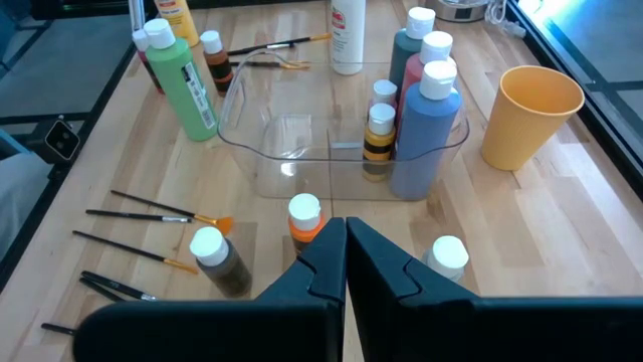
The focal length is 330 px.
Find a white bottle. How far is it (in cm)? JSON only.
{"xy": [356, 24], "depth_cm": 47.5}
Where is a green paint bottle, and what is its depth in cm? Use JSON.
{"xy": [168, 53], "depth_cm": 36.6}
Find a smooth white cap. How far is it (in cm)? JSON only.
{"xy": [304, 207], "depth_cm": 27.8}
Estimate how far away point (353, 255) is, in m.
0.09
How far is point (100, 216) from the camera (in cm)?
40.2
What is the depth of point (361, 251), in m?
0.08
